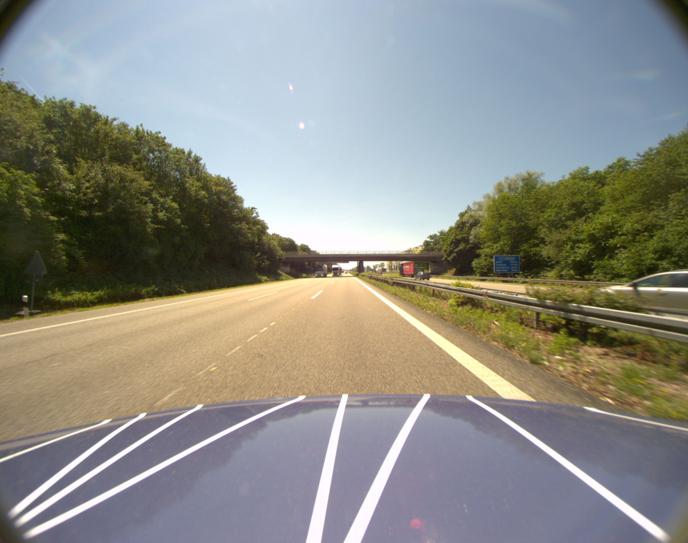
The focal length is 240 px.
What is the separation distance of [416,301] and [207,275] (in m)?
25.0

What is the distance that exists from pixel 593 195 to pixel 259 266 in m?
53.0

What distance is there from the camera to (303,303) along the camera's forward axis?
1292cm

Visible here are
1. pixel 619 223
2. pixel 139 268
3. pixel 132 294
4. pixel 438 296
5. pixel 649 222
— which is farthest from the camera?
pixel 619 223

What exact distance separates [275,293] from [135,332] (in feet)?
38.5

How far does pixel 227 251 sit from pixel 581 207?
163 ft

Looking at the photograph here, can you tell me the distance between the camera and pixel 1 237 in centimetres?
1120

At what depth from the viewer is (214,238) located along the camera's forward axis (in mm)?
29849

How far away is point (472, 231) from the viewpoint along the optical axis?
60.2 metres

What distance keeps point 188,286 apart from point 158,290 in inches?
153

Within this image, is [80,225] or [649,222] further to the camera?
[649,222]

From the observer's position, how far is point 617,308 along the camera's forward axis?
4.18m

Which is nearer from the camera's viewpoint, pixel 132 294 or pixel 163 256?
pixel 132 294

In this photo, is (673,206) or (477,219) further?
(477,219)

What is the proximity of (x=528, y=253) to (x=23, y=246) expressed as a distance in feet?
176

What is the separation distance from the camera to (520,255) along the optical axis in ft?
123

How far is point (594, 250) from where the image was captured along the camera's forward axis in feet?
85.7

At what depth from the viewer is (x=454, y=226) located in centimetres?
6489

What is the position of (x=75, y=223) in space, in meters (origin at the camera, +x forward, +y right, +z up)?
(16.46, -18.36, 3.46)

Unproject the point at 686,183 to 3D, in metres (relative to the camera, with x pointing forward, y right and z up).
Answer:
(21.19, 29.95, 7.96)

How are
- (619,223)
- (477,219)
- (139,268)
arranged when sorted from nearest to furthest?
1. (139,268)
2. (619,223)
3. (477,219)

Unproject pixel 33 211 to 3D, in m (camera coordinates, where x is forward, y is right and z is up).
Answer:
(12.42, -16.02, 3.23)

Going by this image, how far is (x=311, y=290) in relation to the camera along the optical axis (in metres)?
21.7
